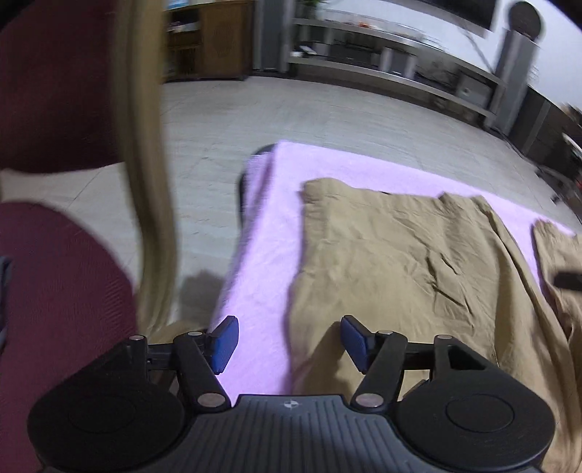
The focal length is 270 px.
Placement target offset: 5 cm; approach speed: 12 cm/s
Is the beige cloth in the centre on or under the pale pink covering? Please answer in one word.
On
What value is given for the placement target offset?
The placement target offset is given as 5 cm.
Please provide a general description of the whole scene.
The photo shows an indoor room with a grey floor, where crumpled beige cloth is spread over a pale pink or lilac covering. Part of a maroon upholstered item with a wooden frame is visible on the left, and a shelf-like structure stands in the blurred background. Black gripper parts appear along the lower edge of the view.
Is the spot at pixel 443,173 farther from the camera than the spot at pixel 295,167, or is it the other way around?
spot at pixel 443,173
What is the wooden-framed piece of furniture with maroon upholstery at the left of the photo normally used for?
It is normally used for sitting on.
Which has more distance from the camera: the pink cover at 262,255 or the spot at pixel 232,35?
spot at pixel 232,35
